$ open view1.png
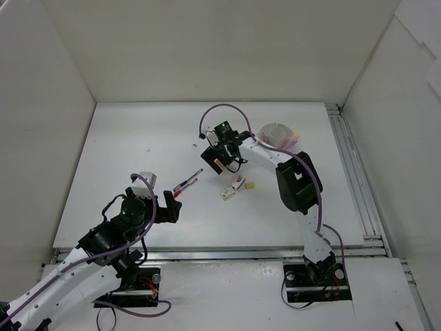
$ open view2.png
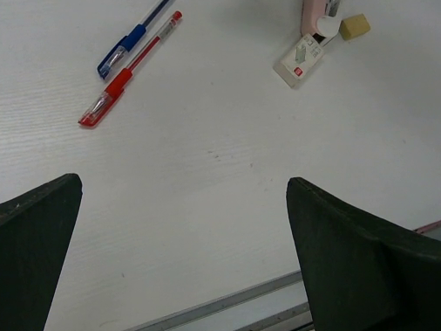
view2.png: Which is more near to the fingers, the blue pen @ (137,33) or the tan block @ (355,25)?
The blue pen.
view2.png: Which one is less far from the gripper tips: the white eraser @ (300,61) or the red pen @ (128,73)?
The red pen.
